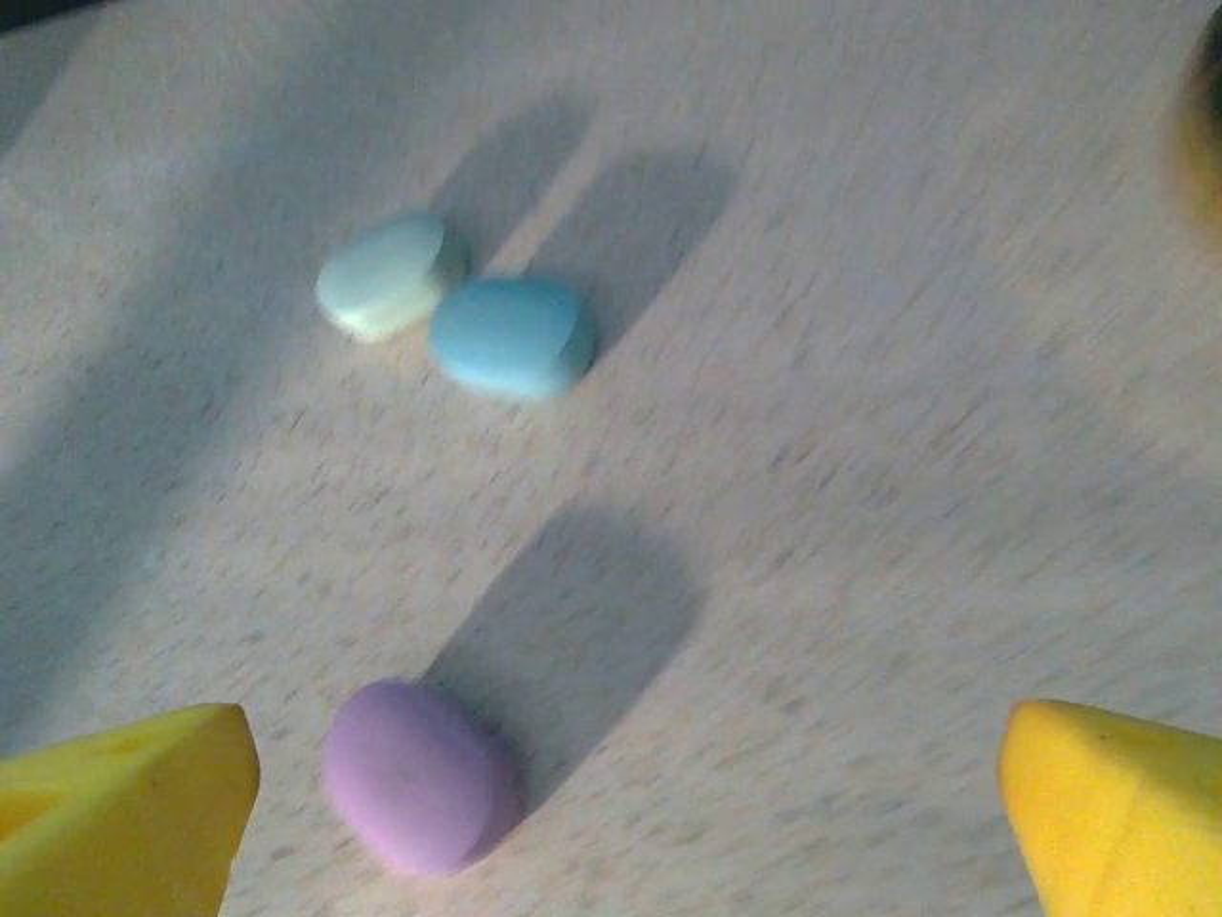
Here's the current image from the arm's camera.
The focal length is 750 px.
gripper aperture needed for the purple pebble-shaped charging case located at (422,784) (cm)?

Looks like 6.0 cm.

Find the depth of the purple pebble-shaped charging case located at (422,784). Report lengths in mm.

Looks like 200 mm.

